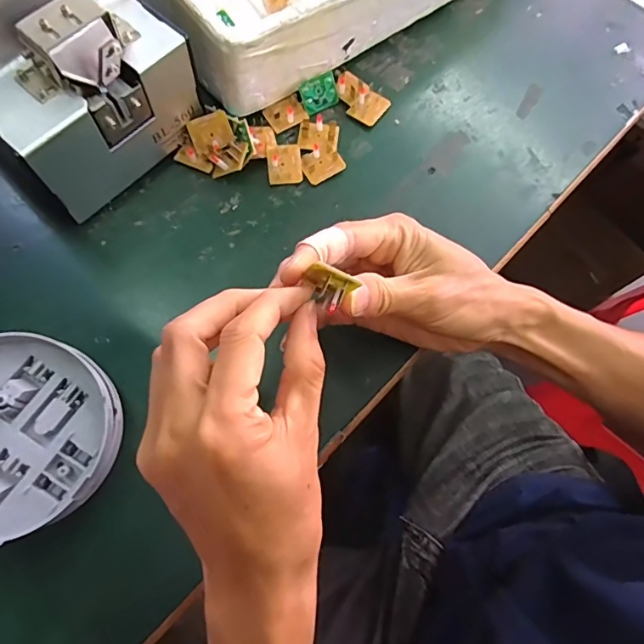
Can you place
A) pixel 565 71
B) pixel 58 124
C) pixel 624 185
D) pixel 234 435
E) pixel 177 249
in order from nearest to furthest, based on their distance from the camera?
pixel 234 435 → pixel 58 124 → pixel 177 249 → pixel 565 71 → pixel 624 185

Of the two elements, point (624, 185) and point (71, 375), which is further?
point (624, 185)

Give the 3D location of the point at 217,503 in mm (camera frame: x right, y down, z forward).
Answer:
(-40, 69, 180)

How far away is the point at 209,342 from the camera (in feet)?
0.66

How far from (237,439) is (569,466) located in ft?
1.45

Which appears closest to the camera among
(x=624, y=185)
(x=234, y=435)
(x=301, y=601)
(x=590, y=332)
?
(x=234, y=435)

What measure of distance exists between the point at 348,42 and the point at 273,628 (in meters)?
0.38

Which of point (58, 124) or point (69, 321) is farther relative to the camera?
point (69, 321)

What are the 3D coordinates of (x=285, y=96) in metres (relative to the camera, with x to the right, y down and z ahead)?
(-0.029, -0.176, 0.366)

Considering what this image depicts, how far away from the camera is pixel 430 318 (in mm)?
253

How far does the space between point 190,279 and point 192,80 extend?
134mm

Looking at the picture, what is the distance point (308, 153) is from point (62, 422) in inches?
9.55

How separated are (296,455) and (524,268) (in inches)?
31.99

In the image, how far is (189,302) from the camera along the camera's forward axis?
0.32 metres

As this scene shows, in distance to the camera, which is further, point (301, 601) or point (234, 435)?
point (301, 601)

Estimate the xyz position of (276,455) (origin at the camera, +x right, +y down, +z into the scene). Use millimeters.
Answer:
(-18, 53, 186)

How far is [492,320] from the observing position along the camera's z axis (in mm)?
262

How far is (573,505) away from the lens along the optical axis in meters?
0.43

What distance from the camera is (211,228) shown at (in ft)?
1.09

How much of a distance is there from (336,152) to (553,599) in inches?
13.50

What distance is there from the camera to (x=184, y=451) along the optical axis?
0.583 ft

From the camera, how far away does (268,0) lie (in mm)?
369

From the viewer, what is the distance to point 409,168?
365 millimetres
